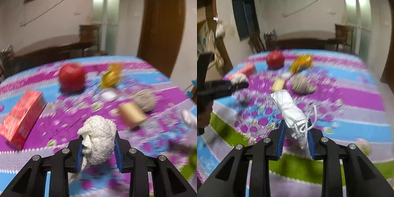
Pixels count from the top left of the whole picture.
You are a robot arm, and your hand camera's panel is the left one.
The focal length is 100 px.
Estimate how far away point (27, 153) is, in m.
0.133
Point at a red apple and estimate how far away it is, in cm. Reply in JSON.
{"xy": [72, 79], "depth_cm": 22.2}
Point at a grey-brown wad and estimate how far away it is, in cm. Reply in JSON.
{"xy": [146, 100], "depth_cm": 20.3}
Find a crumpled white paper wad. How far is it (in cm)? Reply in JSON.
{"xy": [98, 138], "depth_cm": 8.3}
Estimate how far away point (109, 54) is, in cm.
220.8
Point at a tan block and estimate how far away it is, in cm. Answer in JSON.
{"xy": [132, 116], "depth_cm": 17.7}
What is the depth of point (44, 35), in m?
1.286
